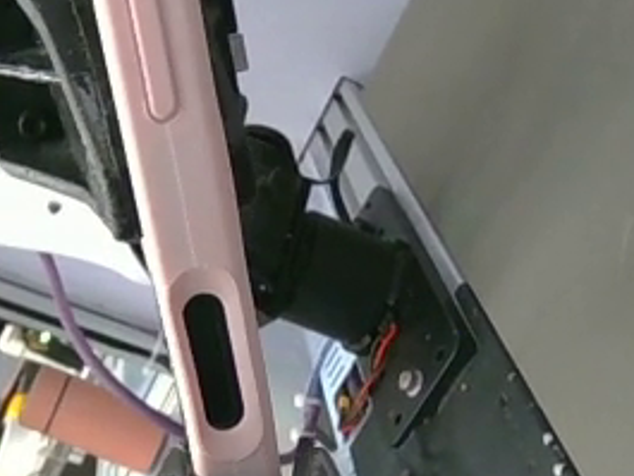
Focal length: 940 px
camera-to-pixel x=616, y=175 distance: 393 mm
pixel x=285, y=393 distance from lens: 634 mm
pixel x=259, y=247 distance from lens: 466 mm
